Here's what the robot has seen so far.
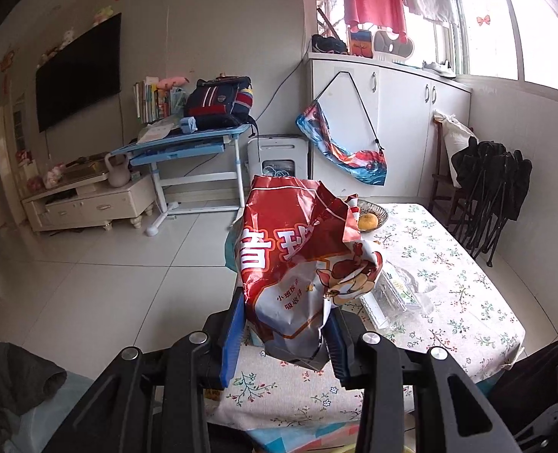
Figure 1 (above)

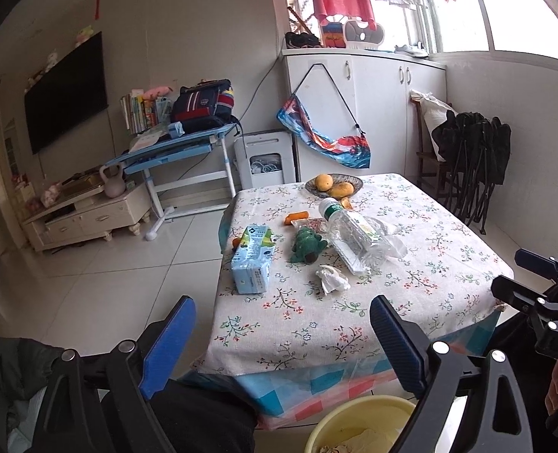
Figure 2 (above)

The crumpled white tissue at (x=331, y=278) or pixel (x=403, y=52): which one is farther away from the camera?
pixel (x=403, y=52)
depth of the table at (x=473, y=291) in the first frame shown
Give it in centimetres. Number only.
30.7
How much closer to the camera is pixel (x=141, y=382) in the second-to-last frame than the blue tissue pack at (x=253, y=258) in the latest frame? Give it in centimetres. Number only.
27.4
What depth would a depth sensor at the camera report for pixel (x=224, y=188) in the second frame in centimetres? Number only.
168.1
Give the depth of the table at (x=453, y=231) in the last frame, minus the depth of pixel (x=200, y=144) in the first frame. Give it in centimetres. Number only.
-74.0
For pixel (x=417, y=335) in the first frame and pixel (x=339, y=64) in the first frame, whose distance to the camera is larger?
pixel (x=339, y=64) in the first frame
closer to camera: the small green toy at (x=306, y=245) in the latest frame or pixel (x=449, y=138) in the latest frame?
small green toy at (x=306, y=245) in the latest frame
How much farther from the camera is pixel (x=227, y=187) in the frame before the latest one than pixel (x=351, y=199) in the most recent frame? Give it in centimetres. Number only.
108.2
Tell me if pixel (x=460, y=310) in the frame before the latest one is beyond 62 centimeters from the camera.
no
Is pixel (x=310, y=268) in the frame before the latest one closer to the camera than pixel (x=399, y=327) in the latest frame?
no
